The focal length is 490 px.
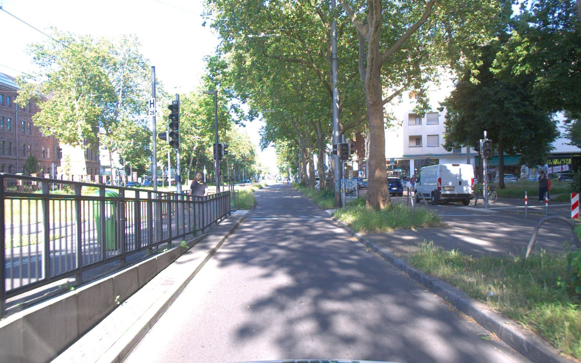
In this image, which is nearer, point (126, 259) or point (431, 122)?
point (126, 259)

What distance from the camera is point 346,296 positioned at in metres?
6.62

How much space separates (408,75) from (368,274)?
21369 mm

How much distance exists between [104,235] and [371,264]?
5.22m

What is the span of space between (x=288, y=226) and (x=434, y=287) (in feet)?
34.0

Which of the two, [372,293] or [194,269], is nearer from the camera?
[372,293]

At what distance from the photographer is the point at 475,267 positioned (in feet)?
25.2

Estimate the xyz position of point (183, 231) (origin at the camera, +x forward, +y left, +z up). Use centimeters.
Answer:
(1039, 237, -107)

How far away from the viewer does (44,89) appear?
58198mm

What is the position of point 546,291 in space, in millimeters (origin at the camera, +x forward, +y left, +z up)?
(5091, -2619, -1122)

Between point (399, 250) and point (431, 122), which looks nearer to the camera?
point (399, 250)

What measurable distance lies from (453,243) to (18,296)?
925cm

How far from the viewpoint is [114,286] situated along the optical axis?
5.31 metres

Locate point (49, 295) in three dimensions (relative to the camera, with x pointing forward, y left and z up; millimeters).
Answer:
(4315, 2169, -984)

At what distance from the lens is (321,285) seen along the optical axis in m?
7.35

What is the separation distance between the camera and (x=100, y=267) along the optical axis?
5253 mm

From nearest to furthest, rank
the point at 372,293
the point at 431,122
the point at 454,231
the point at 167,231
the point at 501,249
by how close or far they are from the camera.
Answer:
the point at 372,293
the point at 167,231
the point at 501,249
the point at 454,231
the point at 431,122

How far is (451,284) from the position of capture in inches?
264

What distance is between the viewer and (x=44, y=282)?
4037mm

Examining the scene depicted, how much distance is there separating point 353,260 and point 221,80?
20526 millimetres

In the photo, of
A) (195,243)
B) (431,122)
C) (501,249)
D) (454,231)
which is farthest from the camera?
(431,122)

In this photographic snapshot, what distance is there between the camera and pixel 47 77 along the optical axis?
54.1m

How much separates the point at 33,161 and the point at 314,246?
7742 cm
